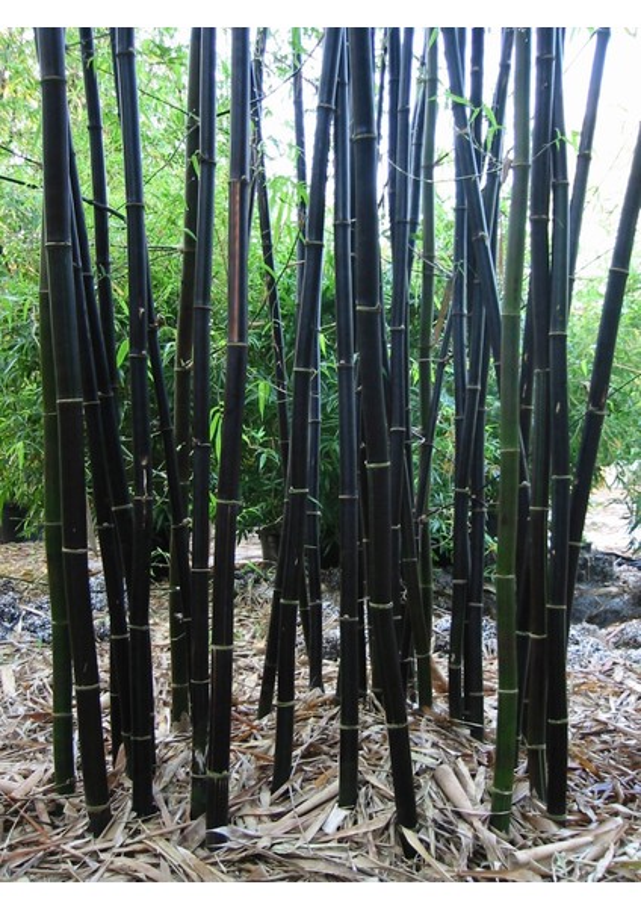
Q1. distance from camera to the black bamboo culm located at (374, 422)?
A1. 10.6 ft

Q2. Find the distance between the bamboo cane located at (230, 435) and the camera.
A2. 10.9 ft

